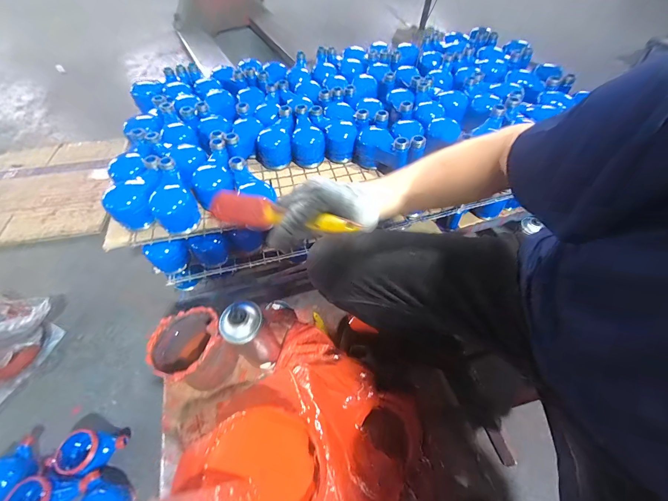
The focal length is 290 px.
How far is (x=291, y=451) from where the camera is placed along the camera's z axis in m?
0.41

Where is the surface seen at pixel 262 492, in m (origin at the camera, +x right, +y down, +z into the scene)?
(-0.094, 0.317, 0.384)

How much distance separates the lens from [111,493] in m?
0.61

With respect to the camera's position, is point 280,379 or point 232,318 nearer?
point 232,318

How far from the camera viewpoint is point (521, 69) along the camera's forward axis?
0.90m

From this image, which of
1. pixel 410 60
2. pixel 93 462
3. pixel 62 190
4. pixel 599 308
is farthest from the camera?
pixel 62 190

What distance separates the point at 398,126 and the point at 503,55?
54.0 cm

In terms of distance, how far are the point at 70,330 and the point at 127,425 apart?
0.37m

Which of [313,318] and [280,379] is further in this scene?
[313,318]

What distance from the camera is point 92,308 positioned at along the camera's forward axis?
0.92m

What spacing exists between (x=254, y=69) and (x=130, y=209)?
57.9cm

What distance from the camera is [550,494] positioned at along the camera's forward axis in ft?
1.99

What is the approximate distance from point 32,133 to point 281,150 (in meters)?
1.70

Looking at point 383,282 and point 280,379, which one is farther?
point 280,379

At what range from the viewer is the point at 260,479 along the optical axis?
39.2 centimetres

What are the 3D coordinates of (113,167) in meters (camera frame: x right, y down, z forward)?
(-0.506, -0.191, 0.674)

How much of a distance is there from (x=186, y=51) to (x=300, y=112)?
6.169 feet

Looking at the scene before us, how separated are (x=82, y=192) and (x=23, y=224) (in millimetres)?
233

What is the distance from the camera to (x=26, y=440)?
0.67 metres

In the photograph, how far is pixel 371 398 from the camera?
63.1 centimetres

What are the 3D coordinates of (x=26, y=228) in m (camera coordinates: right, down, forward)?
(-1.196, -0.084, 1.141)

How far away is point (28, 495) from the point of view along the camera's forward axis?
60.2cm

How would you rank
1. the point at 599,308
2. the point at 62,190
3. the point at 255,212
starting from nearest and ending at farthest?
the point at 599,308 → the point at 255,212 → the point at 62,190
